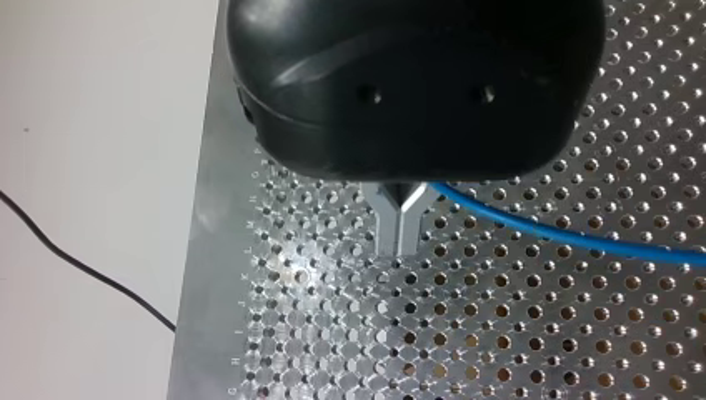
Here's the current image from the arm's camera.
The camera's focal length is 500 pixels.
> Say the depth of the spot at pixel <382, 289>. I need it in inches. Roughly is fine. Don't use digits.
fourteen inches
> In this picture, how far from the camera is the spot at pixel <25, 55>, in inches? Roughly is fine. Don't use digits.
nineteen inches
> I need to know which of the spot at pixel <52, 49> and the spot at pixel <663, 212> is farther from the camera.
the spot at pixel <52, 49>
